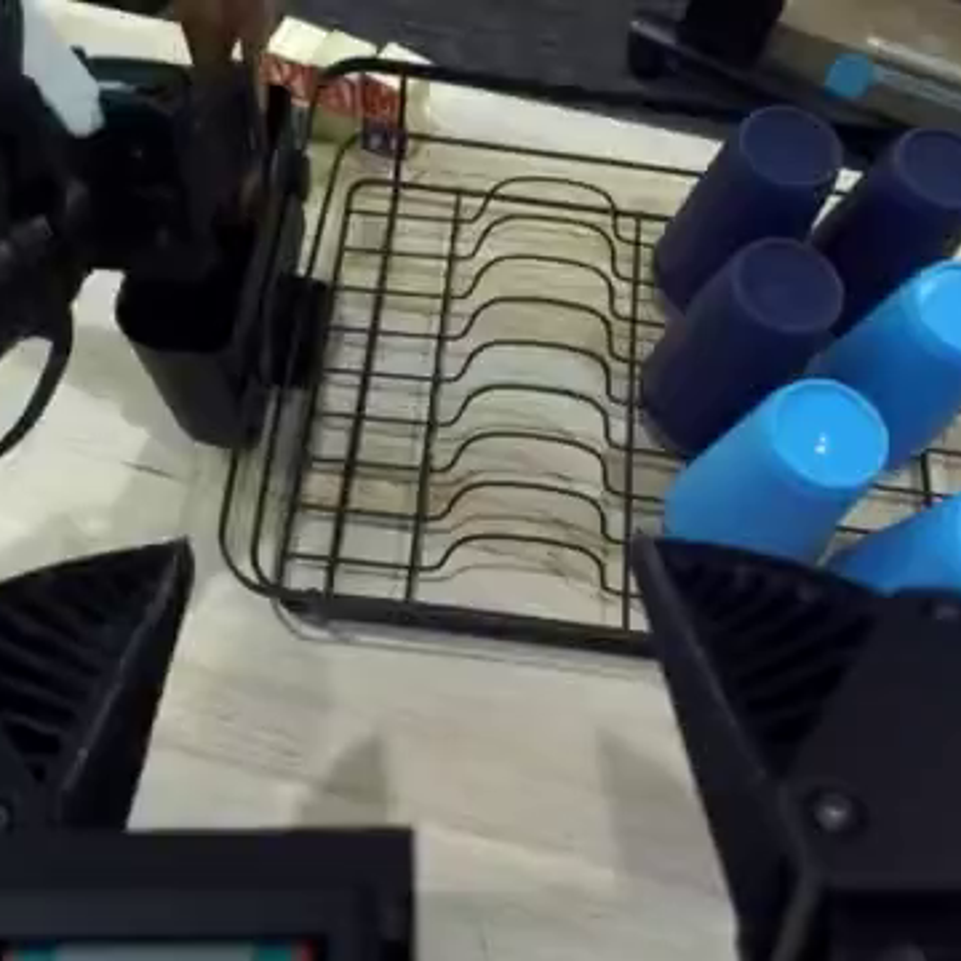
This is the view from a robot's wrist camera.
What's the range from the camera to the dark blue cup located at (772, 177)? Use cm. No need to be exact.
46
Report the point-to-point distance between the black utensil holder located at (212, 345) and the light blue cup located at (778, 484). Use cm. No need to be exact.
28
